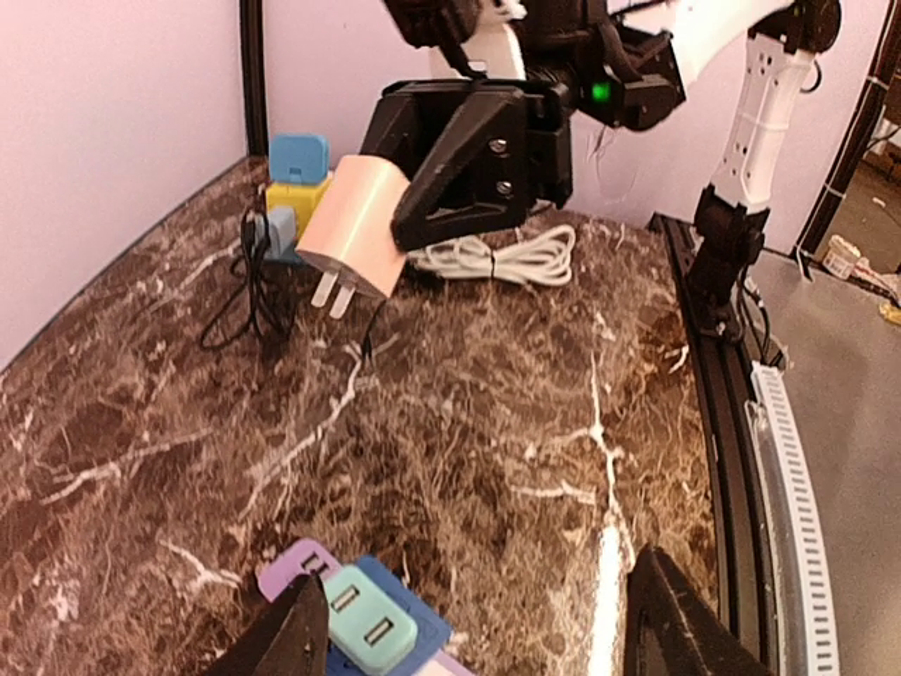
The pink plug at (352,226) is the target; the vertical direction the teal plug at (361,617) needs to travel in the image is up.
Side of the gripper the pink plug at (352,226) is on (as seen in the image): left
